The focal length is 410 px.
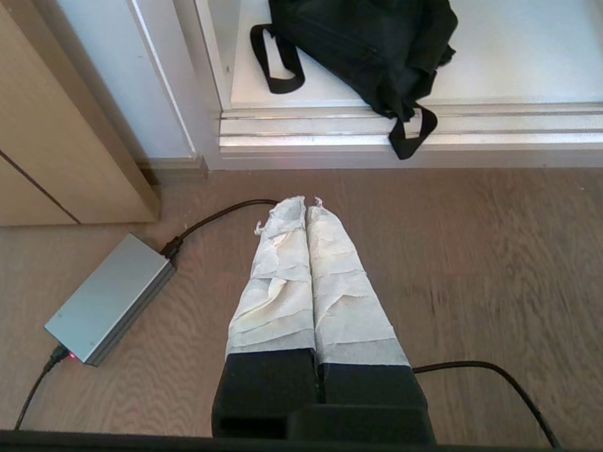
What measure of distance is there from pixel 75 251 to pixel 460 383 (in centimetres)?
75.5

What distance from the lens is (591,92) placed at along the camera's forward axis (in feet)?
2.804

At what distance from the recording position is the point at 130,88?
0.612 m

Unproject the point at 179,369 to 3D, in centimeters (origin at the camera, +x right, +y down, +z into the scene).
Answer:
(-21.2, 25.0, 68.8)

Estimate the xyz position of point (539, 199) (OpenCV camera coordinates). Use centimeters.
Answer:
(46.0, -5.0, 83.8)

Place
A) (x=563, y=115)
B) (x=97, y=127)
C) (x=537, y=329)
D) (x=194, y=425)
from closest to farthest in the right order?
(x=97, y=127) < (x=194, y=425) < (x=537, y=329) < (x=563, y=115)

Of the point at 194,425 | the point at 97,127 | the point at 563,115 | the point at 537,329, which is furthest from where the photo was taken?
the point at 563,115

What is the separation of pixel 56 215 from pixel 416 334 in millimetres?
693

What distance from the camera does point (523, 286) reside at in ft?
2.500

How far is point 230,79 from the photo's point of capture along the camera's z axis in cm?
83.7

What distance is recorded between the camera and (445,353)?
0.708 metres

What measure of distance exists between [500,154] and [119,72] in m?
0.709

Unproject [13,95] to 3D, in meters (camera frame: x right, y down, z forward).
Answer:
(-0.341, -0.155, 0.450)

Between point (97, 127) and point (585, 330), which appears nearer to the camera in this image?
point (97, 127)

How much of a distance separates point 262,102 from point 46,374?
2.177 ft

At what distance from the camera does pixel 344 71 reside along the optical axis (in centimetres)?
80.3

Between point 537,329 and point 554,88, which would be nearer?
point 537,329

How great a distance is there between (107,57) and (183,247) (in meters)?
0.369

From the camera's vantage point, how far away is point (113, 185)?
2.120 feet

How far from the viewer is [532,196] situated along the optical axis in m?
0.841

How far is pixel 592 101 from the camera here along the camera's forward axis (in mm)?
850

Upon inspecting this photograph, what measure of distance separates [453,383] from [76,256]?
735mm

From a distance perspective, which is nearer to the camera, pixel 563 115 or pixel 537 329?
pixel 537 329
